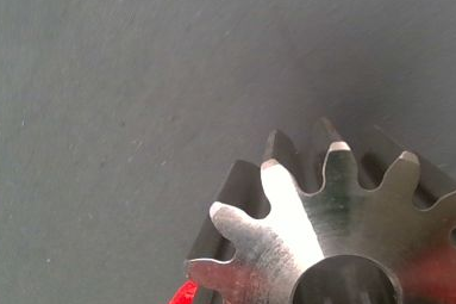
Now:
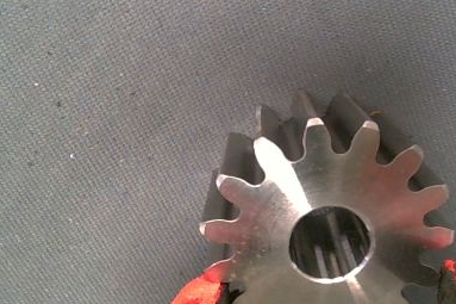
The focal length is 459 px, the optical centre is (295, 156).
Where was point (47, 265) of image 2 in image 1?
[109, 235]
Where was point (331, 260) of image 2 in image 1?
moved
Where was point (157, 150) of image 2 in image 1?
[189, 157]
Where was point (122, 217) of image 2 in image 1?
[162, 203]
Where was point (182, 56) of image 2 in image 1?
[208, 93]
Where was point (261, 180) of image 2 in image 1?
moved
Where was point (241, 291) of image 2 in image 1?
on the gripper
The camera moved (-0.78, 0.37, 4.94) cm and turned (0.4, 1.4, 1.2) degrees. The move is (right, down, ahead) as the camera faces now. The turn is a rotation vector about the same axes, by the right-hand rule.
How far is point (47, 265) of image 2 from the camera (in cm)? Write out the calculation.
Same point in image 1: (109, 235)
Lens distortion: small
With the camera's turn undone = (109, 235) rotated by (-0.4, -1.4, -1.2) degrees = (97, 243)
Disparity in x = 97 - 47 = 50 px
Pixels from centre = 97 - 295 = -198 px
Depth = (focal length * move right - pixels from centre * move ahead) / disparity = (459 * (-0.78) - (-198) * 4.94) / 50 = (-358.02 - (-978.12)) / 50 = 620.1 / 50 = 12.4 cm
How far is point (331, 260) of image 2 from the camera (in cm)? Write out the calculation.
Same point in image 1: it moved, so can't triangulate
Depth by eye ≈ 9.0 cm
